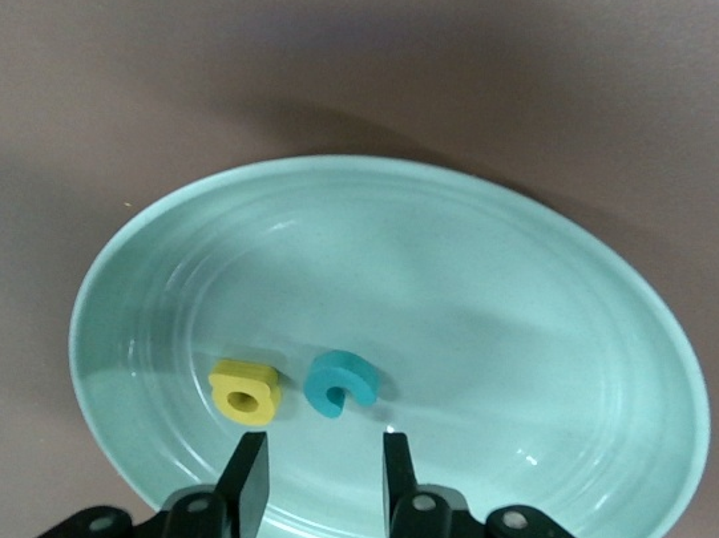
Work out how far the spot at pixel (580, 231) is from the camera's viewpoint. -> Looks like 12.0 cm.
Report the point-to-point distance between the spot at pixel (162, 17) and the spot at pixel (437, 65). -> That's roughly 7.1 cm.
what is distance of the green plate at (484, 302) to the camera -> The depth is 15.6 cm.
